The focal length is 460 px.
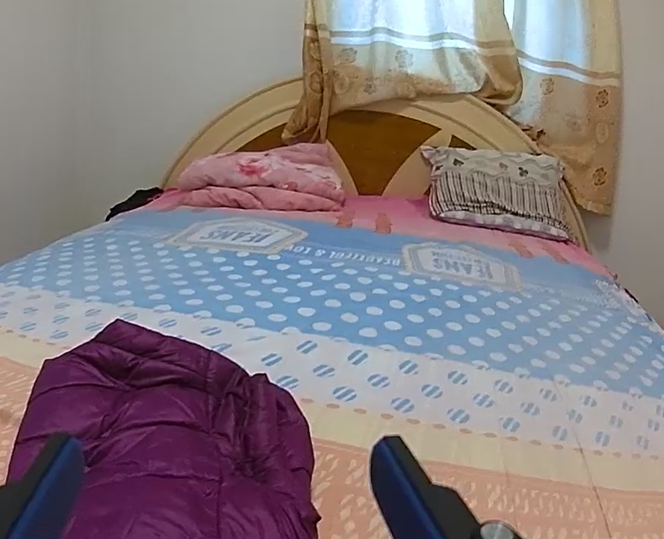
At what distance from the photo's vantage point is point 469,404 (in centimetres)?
55.2

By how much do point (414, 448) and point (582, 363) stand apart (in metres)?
0.41

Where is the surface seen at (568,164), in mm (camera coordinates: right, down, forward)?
(1035, -461, 1755)

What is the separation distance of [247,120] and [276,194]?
0.62m

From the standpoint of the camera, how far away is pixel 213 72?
1.95 m

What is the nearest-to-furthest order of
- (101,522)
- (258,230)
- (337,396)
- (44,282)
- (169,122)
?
(101,522) < (337,396) < (44,282) < (258,230) < (169,122)

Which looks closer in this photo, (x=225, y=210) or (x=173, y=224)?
(x=173, y=224)

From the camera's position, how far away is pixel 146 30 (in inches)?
76.35

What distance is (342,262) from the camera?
1.05 metres

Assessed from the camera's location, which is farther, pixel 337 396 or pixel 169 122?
pixel 169 122

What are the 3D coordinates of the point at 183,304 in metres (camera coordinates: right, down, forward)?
(-0.252, 0.059, 0.754)

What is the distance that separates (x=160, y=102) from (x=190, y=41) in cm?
34.4

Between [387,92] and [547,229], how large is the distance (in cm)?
80.7

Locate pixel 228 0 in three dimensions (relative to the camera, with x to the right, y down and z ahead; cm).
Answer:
(-39.9, -126.2, 183.7)

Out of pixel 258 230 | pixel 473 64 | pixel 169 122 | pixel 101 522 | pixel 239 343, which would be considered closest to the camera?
pixel 101 522

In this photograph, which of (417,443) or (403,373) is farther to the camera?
(403,373)

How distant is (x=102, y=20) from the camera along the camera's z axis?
1952 mm

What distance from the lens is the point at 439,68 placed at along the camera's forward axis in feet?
5.62

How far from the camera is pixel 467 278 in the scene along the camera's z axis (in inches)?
40.24

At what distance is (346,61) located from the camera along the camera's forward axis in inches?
70.16

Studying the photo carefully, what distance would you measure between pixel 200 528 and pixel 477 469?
31.0 centimetres

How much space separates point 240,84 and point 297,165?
646 millimetres

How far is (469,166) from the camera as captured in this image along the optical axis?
1.69 meters
